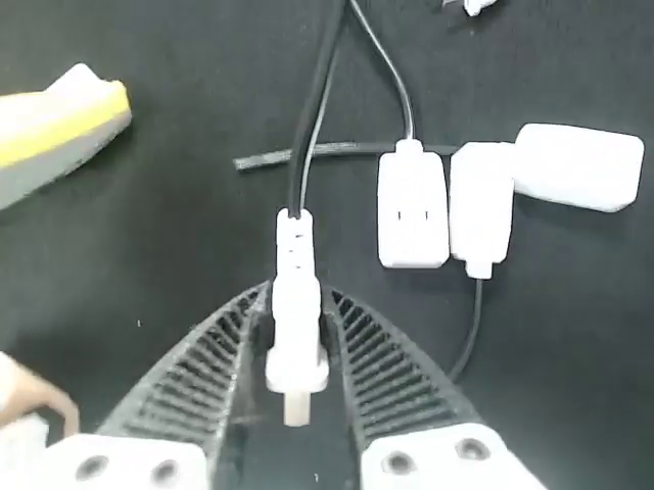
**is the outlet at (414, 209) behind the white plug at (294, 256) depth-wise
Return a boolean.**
True

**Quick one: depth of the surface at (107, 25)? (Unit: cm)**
Its depth is about 25.4 cm.

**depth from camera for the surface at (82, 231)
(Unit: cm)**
Close to 23.9 cm.

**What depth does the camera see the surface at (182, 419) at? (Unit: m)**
The camera is 0.084 m from the surface at (182, 419).

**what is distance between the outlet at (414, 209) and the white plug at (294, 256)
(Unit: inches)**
I get 3.4 in.

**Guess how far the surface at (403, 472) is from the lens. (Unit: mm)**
It's roughly 75 mm from the lens.

